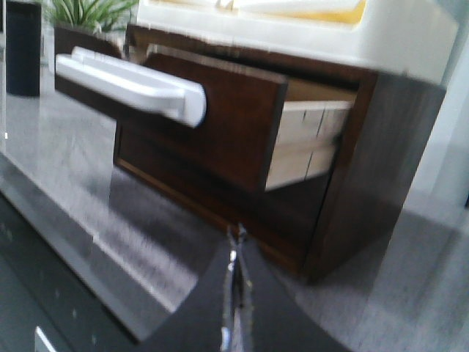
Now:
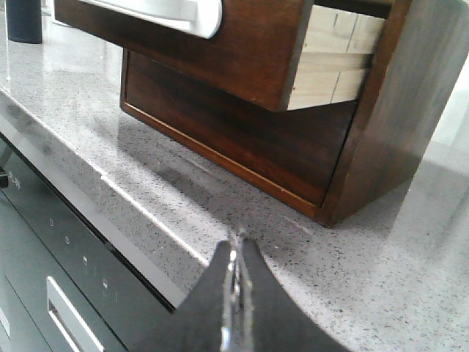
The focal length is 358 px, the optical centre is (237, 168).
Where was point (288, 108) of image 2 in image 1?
[265, 189]
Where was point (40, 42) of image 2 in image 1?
[37, 95]
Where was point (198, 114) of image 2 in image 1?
[187, 174]
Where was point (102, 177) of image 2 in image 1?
[94, 239]
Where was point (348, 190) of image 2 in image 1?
[327, 251]
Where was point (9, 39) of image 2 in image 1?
[8, 93]
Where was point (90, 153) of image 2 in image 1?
[83, 214]
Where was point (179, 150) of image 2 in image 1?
[168, 207]
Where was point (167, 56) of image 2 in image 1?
[158, 134]
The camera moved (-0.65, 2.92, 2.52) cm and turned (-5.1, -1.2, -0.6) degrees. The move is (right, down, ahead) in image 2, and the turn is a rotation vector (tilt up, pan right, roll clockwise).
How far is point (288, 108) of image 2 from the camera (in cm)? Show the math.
Same point in image 1: (265, 189)
Lens distortion: small
Without the rotation = (265, 189) rotated by (5.1, 1.2, 0.6) degrees = (272, 157)
Disparity in y = 157 - 108 = 49 px
Pixels from centre = 157 - 168 = -11 px
Depth = (focal length * move down - pixels from centre * move ahead) / disparity = (358 * 2.92 - (-11) * 2.52) / 49 = (1045.36 - (-27.72)) / 49 = 1073.08 / 49 = 21.9 cm
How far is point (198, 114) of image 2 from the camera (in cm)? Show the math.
Same point in image 1: (187, 174)
Lens distortion: small
Without the rotation = (187, 174) rotated by (5.1, 1.2, 0.6) degrees = (195, 142)
Disparity in y = 142 - 114 = 28 px
Pixels from centre = 142 - 168 = -26 px
Depth = (focal length * move down - pixels from centre * move ahead) / disparity = (358 * 2.92 - (-26) * 2.52) / 28 = (1045.36 - (-65.52)) / 28 = 1110.88 / 28 = 39.7 cm
